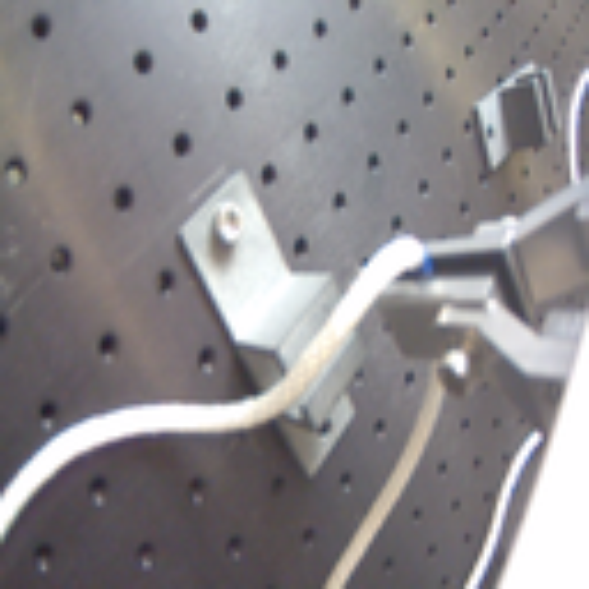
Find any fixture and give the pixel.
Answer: (273, 296)
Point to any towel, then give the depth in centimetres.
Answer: I'd need a view that shows the towel, and this one doesn't.
